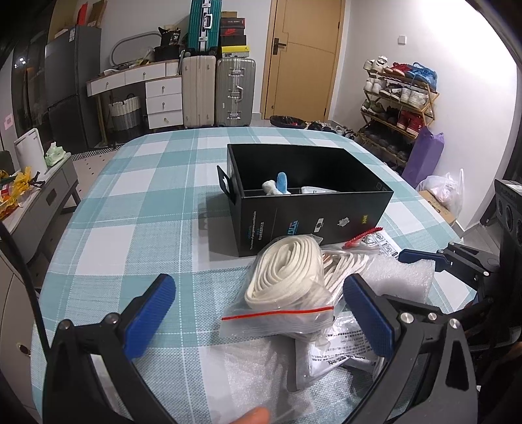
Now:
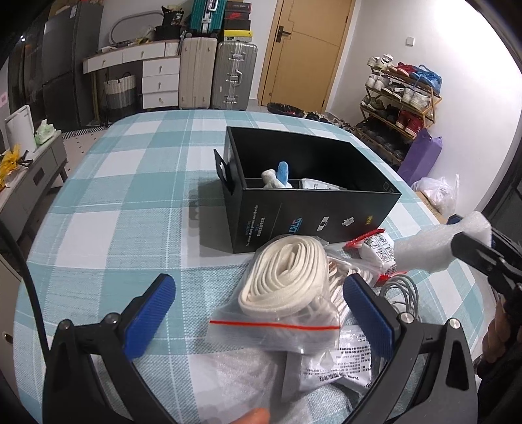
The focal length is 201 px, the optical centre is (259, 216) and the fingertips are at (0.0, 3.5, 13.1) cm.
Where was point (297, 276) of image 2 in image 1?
[293, 269]
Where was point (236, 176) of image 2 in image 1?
[236, 188]
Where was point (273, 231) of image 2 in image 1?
[272, 234]
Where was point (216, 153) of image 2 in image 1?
[219, 169]
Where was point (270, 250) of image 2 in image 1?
[270, 251]
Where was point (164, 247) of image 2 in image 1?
[177, 254]
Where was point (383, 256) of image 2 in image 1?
[380, 252]
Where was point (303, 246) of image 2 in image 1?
[298, 244]
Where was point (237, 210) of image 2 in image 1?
[238, 218]
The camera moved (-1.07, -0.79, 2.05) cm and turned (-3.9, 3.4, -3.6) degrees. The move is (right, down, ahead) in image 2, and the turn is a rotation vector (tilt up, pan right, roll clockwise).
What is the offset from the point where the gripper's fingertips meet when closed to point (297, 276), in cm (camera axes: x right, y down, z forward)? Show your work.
Same point in image 1: (293, 269)
Lens distortion: small
Without the rotation = (293, 269) rotated by (3.9, -3.4, 3.6) degrees = (278, 256)
Shift in y = 256 - 276 = -20 px
Pixels from centre = 256 - 216 = 40 px
Depth = (focal length × move down - pixels from centre × move ahead) / shift = (201 × (-0.79) - 40 × 2.05) / (-20) = (-158.79 - 82) / (-20) = -240.79 / (-20) = 12.0 cm
Right of the camera ≈ 2.4 cm
Down from the camera ≈ 3.8 cm
From the fingertips = (right, down, depth) - fingertips = (2.4, 3.8, 12.0) - (0.0, 3.5, 13.1) = (2.4, 0.3, -1.1) cm
Between the fingers? maybe
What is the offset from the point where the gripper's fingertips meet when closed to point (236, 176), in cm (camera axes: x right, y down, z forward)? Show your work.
Same point in image 1: (236, 188)
Lens distortion: small
Without the rotation = (236, 188) rotated by (3.9, -3.4, 3.6) degrees = (226, 172)
Shift in x = 226 - 236 = -10 px
Pixels from centre = 226 - 259 = -33 px
Depth = (focal length × move right - pixels from centre × move ahead) / shift = (201 × (-1.07) - (-33) × 2.05) / (-10) = (-215.07 - (-67.65)) / (-10) = -147.42 / (-10) = 14.7 cm
Right of the camera = (x - centre x) × depth / focal length = (236 - 259) × 14.7 / 201 = -1.7 cm
Down from the camera = (y - centre y) × depth / focal length = (176 - 216) × 14.7 / 201 = -2.9 cm
From the fingertips = (right, down, depth) - fingertips = (-1.7, -2.9, 14.7) - (0.0, 3.5, 13.1) = (-1.7, -6.4, 1.6) cm
Between the fingers? no
